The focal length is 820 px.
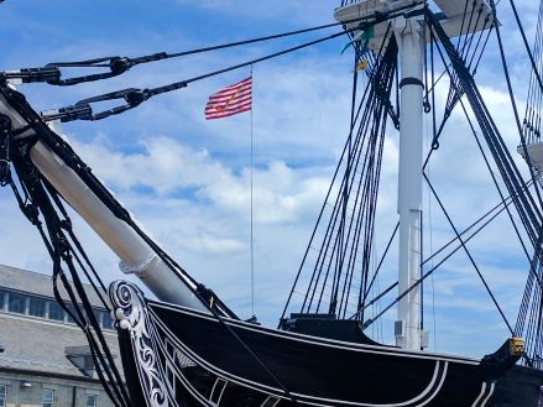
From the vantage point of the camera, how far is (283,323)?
13.5m

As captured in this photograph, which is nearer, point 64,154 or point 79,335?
point 64,154

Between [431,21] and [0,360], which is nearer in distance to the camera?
[431,21]

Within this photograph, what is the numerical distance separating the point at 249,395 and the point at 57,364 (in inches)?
984

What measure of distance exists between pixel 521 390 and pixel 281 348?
3.95 metres

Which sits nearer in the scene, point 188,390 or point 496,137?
point 188,390

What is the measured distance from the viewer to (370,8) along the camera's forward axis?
61.6 feet

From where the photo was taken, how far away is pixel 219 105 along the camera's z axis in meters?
14.9

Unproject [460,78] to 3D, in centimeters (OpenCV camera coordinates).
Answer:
(422, -279, 1800)

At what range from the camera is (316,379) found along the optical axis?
11.9 metres

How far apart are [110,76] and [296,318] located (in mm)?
4706

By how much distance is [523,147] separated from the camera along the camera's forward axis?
2310 cm

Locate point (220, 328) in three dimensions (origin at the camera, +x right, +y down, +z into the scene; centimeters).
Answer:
(-69, 177, 1183)

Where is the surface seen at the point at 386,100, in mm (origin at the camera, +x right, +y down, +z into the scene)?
(2869, -2551, 20244)

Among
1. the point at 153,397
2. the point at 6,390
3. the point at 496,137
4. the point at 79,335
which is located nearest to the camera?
the point at 153,397

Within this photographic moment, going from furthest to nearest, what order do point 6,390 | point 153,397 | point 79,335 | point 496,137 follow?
point 79,335, point 6,390, point 496,137, point 153,397

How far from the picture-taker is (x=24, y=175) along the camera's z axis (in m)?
11.3

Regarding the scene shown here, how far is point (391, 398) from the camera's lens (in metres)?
11.9

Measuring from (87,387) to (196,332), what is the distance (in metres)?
25.4

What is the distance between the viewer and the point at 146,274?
1200cm

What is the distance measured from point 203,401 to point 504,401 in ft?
15.0

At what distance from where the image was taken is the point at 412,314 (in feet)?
51.6

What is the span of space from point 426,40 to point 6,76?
9.91m
